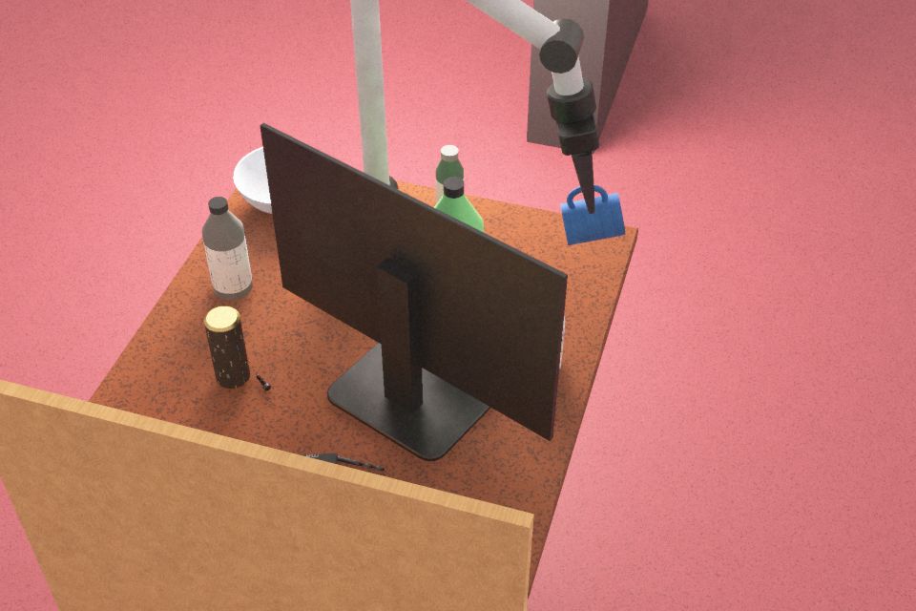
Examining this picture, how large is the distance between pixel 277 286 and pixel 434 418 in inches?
15.67

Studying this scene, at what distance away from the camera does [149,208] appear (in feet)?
10.33

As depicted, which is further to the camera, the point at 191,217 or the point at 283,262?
the point at 191,217

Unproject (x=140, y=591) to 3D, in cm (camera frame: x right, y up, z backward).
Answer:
(-46.9, -42.2, -176.8)

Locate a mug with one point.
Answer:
[593,222]

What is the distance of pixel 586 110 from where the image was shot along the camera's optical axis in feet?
5.76

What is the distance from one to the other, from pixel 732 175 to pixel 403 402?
1750mm

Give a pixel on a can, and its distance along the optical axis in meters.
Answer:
[227,347], 1.774 meters

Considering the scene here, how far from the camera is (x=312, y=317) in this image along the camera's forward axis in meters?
1.95

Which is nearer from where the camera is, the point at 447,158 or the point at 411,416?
the point at 411,416

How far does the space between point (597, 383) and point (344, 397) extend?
3.357 feet

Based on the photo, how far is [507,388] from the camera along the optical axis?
1.65 metres

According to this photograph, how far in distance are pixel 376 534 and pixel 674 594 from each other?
3.426ft

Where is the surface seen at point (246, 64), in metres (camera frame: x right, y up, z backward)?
(-0.641, 0.731, -3.630)

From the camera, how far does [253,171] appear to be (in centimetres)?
217.2

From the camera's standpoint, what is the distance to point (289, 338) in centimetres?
192.0

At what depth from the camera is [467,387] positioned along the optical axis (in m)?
1.71

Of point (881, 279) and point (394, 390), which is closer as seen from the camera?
point (394, 390)

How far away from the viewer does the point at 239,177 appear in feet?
7.01
